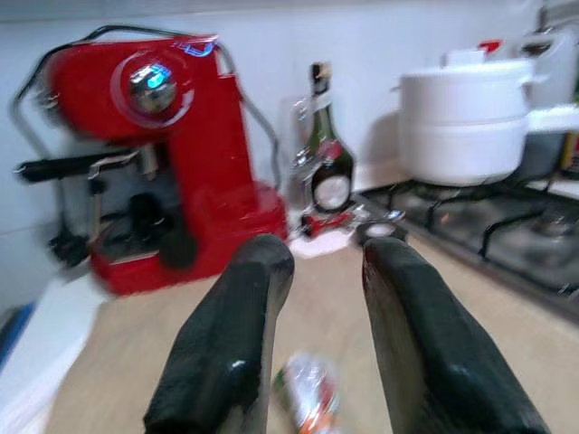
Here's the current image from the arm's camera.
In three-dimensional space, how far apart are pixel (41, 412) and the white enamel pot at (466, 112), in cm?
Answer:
I get 59.8cm.
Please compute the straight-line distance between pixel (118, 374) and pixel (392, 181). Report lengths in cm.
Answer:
Approximately 58.0cm.
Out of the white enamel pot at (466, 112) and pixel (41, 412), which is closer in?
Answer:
I'd say pixel (41, 412).
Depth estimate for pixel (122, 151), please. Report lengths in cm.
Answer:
I'd say 45.7cm.
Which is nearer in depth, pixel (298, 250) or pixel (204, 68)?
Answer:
Pixel (204, 68).
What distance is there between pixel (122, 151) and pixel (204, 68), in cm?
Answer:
Around 14.9cm, point to point.
